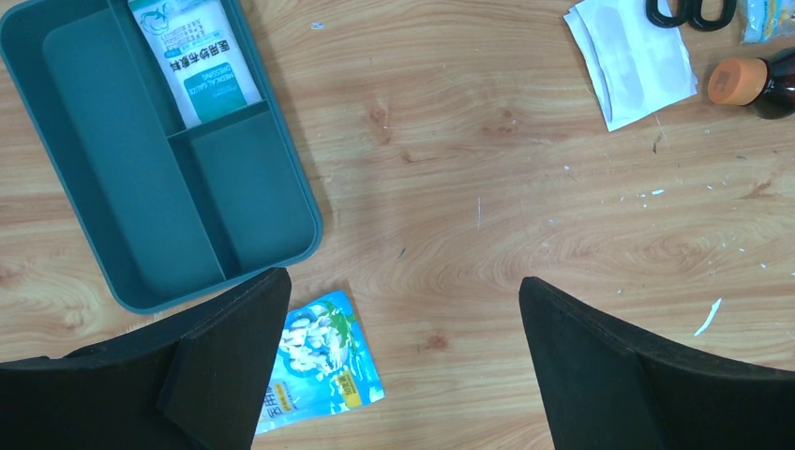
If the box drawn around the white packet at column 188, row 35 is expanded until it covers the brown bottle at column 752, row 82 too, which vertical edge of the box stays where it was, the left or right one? left
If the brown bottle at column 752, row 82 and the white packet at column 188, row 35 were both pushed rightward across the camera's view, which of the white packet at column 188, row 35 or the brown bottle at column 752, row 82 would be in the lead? the brown bottle
